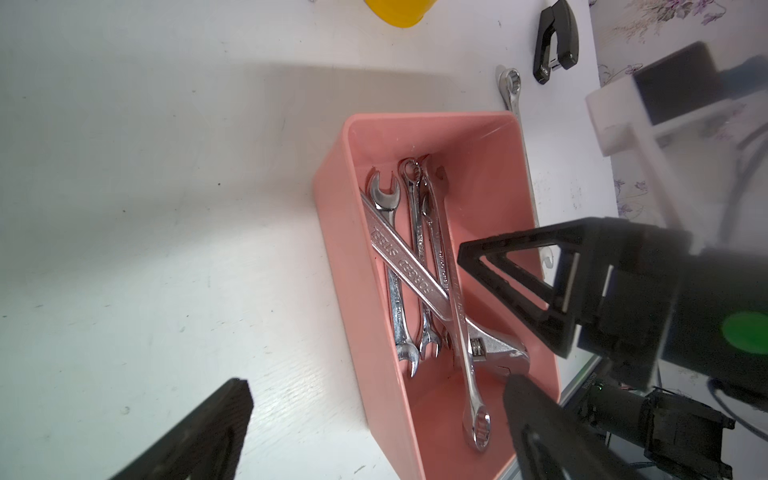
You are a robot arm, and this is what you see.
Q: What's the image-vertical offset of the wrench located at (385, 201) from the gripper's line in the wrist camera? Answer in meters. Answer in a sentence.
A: Seen from the wrist camera, the wrench located at (385, 201) sits off the gripper axis vertically, at 0.007 metres up.
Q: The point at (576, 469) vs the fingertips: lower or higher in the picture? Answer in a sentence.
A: The point at (576, 469) is lower in the picture.
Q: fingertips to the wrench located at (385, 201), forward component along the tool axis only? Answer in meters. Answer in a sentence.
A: In the pointing direction, the distance still to close between the jaws and the wrench located at (385, 201) is 0.163 metres.
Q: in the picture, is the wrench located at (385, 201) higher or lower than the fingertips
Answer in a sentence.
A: The wrench located at (385, 201) is higher in the picture.
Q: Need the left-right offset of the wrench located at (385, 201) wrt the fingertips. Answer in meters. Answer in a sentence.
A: Compared with the fingertips, the wrench located at (385, 201) sits off to the side by 0.004 metres right.
